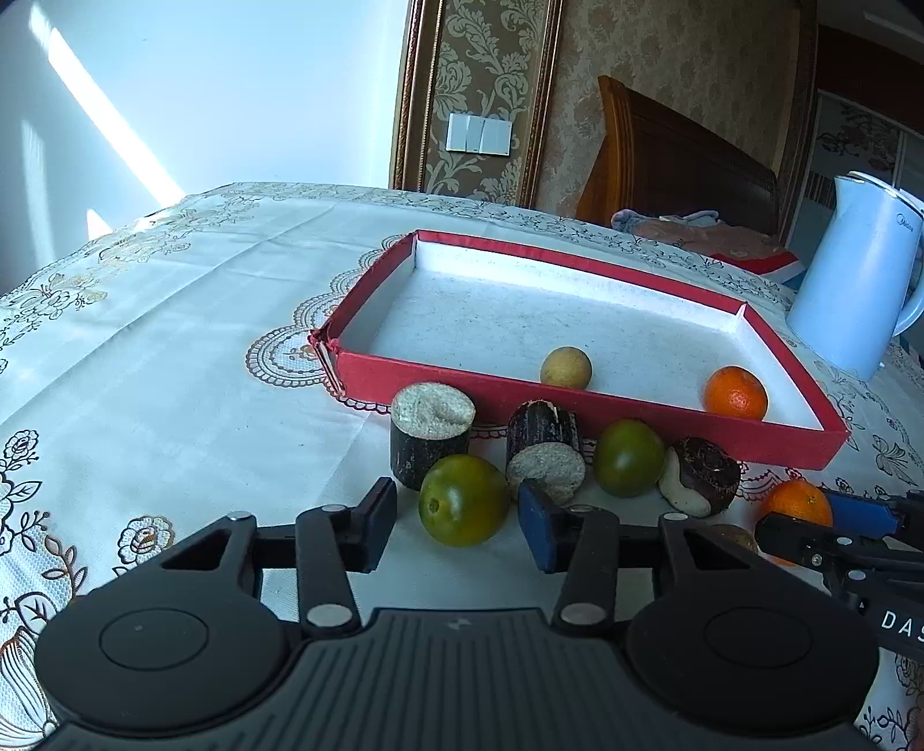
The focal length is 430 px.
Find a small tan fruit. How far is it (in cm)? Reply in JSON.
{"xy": [566, 366], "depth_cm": 22.4}
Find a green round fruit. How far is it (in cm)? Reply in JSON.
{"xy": [463, 504], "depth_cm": 13.5}
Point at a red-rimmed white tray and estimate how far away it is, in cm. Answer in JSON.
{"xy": [469, 313], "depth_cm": 30.7}
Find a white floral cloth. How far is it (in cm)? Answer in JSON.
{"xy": [165, 397], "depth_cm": 19.6}
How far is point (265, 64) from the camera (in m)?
0.616
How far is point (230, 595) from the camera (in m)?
0.060
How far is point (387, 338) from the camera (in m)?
0.267
